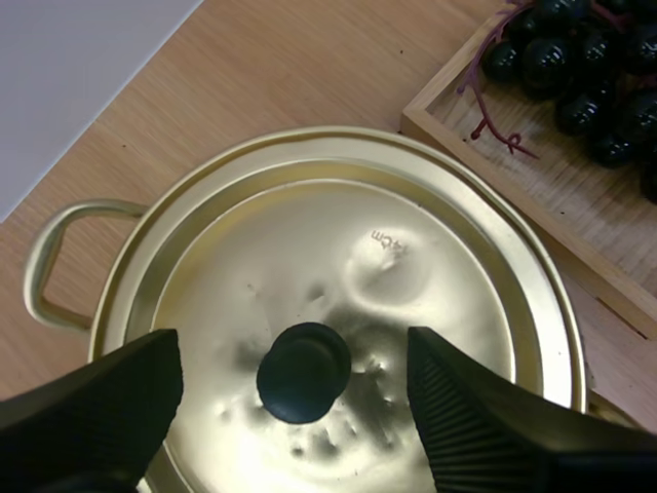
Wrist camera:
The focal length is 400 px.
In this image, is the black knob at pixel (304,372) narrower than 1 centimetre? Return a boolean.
False
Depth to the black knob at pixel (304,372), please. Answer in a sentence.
Relative to the camera, the black knob at pixel (304,372) sits at a depth of 11.1 centimetres.
